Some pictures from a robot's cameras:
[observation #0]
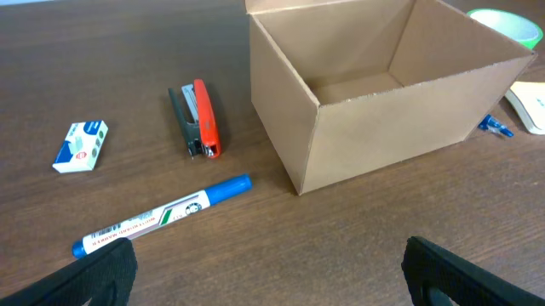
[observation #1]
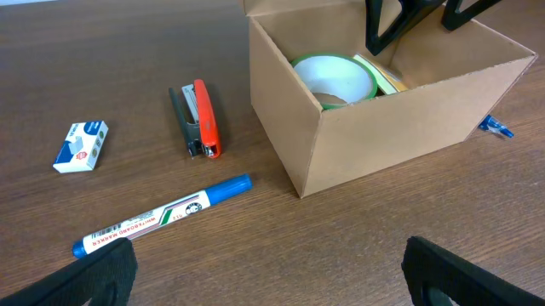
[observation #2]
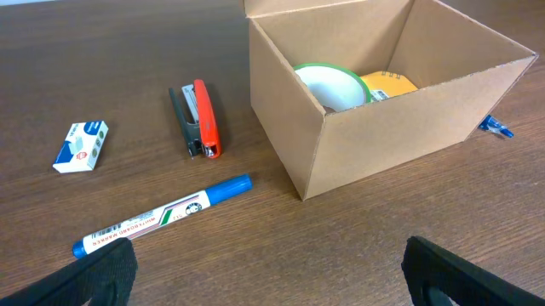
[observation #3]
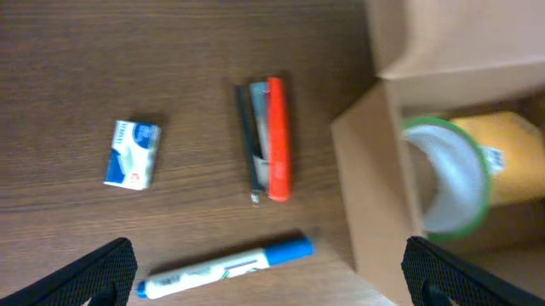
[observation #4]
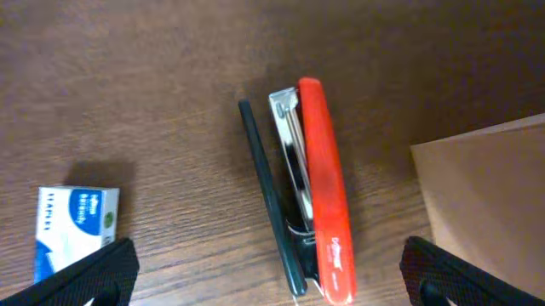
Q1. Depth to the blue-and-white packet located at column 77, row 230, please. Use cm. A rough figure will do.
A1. In this image, the depth of the blue-and-white packet located at column 77, row 230 is roughly 12 centimetres.

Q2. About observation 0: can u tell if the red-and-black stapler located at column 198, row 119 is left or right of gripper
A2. The red-and-black stapler located at column 198, row 119 is positioned to the gripper's left.

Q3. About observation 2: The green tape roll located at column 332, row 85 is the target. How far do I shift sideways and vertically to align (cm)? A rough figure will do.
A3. Depth aside, aligning with the green tape roll located at column 332, row 85 needs a move of 6 centimetres to the right and 1 centimetre up.

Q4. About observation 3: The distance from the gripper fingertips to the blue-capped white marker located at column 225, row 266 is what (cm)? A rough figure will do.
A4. The blue-capped white marker located at column 225, row 266 lies roughly 14 centimetres from the fingertips.

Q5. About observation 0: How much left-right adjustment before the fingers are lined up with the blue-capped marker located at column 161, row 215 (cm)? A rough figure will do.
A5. The left-right offset of the blue-capped marker located at column 161, row 215 with respect to the end effector is 9 centimetres to the left.

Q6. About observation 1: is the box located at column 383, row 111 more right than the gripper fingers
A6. yes

